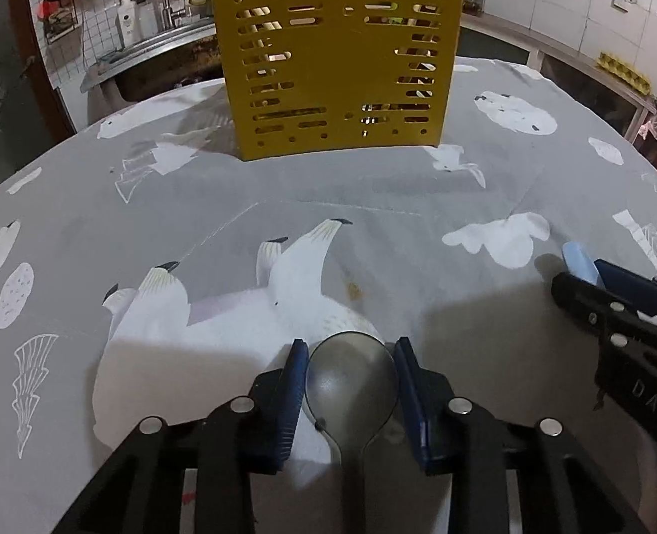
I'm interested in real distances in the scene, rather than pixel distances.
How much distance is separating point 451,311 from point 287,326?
0.244ft

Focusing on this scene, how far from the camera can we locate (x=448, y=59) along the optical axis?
0.160 meters

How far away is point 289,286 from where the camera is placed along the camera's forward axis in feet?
0.471

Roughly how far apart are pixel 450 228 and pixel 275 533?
0.169m

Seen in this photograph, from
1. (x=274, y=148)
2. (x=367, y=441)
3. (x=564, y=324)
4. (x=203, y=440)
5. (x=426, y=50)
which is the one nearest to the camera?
(x=203, y=440)

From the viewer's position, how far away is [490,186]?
0.598 feet

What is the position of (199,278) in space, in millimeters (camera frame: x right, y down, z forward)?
(-67, 5, 150)

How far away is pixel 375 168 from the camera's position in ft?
0.635

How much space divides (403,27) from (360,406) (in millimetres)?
203

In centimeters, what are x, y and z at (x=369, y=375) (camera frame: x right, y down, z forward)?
(1.5, 4.2, 11.3)

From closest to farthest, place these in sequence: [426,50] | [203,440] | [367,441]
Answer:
[203,440] < [367,441] < [426,50]

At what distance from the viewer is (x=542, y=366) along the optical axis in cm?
11.2

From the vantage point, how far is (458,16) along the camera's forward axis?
133 millimetres

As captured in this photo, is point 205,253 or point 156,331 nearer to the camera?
point 156,331

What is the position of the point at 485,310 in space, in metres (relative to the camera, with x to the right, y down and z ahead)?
(0.074, 0.020, 0.132)

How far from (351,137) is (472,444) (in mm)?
200

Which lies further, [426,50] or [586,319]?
[426,50]

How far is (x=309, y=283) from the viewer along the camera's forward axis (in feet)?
0.474

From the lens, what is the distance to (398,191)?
0.179 metres

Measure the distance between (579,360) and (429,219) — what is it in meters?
0.114

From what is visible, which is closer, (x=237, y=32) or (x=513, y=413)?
(x=513, y=413)

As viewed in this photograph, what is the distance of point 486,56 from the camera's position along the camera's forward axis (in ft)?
3.400

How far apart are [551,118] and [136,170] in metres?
0.426
